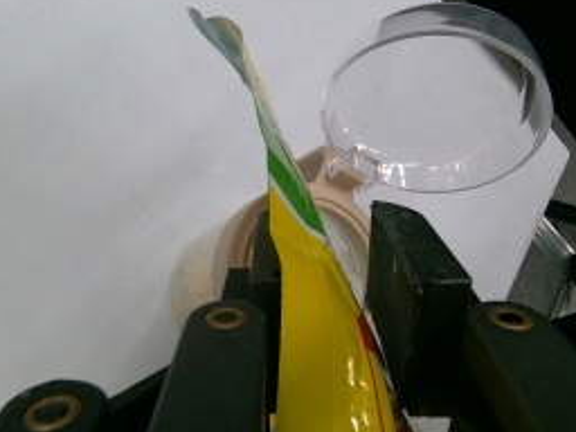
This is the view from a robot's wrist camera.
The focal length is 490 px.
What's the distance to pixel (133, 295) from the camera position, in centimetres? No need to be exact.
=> around 26 cm
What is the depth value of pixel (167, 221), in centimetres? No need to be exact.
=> around 27 cm
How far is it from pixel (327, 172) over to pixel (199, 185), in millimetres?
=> around 97 mm
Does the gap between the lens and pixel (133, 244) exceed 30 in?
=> no
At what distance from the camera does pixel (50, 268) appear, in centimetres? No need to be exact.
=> around 24 cm
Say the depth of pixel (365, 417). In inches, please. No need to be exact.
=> around 3 in
